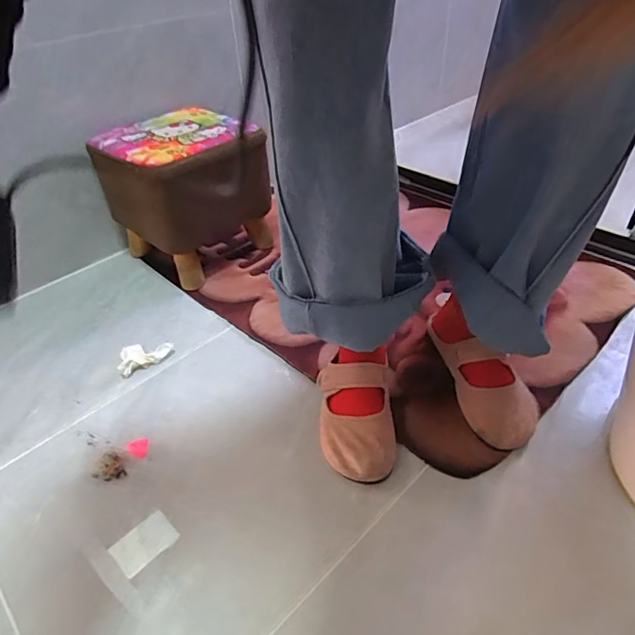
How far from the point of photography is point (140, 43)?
3.013ft

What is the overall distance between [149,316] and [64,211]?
0.254 metres

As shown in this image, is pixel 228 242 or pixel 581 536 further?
pixel 228 242

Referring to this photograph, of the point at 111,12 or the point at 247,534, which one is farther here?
the point at 111,12

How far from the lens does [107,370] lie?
2.529 ft

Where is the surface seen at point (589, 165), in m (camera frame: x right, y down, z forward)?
(0.234, -0.131, 0.417)

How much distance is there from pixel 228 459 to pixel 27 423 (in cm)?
31.5

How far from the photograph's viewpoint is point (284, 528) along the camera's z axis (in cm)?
56.3

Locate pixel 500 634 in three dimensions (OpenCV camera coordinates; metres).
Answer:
(0.176, 0.304, 0.465)

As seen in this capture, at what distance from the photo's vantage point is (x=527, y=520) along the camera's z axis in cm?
55.3

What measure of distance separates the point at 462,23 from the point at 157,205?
4.353 ft

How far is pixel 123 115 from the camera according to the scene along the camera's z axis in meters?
0.921

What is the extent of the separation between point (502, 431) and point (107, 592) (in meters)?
0.486

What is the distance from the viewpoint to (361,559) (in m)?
0.523

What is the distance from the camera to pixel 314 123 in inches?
15.47

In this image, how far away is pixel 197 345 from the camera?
2.649ft

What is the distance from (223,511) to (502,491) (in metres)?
0.335

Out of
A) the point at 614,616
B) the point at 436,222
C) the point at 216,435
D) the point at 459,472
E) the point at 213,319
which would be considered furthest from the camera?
the point at 436,222

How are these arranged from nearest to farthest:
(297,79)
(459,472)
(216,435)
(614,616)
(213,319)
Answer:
(297,79) < (614,616) < (459,472) < (216,435) < (213,319)

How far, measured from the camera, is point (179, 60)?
99.2cm

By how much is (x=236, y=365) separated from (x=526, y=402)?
42.6 cm

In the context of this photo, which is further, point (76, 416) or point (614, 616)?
point (76, 416)

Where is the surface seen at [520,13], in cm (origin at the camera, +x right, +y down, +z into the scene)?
(18.0, -27.0, 43.1)
